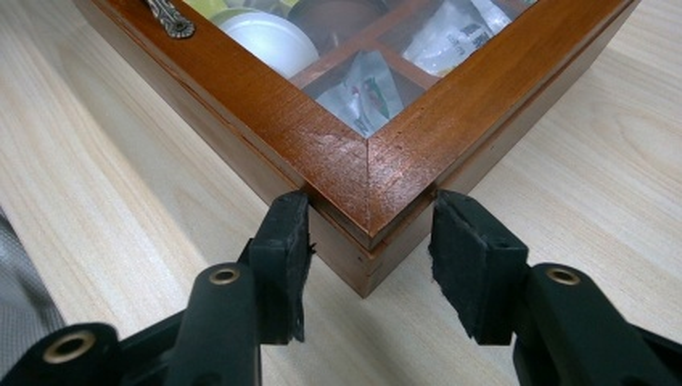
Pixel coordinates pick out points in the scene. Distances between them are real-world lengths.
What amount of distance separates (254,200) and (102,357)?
0.377 feet

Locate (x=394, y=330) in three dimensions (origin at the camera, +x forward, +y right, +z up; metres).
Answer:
(0.135, 0.021, -0.054)

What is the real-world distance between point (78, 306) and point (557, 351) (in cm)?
16.8

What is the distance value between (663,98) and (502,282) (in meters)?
0.205

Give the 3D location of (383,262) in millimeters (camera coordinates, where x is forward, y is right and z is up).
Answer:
(98, 12, -20)

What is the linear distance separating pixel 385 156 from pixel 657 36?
247 millimetres

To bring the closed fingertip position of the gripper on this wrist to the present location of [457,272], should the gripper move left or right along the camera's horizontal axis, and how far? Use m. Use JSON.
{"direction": "right", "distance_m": 0.018}

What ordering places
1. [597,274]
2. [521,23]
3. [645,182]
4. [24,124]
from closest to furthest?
[521,23] → [597,274] → [645,182] → [24,124]

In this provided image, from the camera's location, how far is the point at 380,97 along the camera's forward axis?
5.07 inches

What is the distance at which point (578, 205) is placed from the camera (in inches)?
6.35

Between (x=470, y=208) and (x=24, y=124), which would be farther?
(x=24, y=124)

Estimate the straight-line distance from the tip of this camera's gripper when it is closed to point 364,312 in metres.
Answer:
0.049

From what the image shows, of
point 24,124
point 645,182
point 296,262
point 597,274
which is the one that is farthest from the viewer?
point 24,124

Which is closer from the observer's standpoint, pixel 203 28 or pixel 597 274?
pixel 203 28

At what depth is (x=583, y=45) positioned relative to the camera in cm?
11.9

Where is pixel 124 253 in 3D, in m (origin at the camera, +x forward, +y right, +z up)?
(0.153, -0.095, -0.027)

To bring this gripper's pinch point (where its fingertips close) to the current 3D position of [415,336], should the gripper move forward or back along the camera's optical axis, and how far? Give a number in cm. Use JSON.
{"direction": "forward", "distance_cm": 2.2}

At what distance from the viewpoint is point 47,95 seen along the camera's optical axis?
0.656 ft

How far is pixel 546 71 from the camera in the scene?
98mm

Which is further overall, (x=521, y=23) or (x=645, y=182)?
(x=645, y=182)

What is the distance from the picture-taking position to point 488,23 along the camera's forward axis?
5.86 inches

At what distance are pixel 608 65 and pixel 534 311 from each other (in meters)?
0.214

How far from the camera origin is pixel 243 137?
0.102m

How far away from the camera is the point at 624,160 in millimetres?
173

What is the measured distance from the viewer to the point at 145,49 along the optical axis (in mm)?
140

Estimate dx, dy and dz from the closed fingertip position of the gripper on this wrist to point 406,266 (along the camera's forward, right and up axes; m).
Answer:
(0.036, 0.019, -0.025)

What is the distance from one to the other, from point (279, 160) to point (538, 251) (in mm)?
123
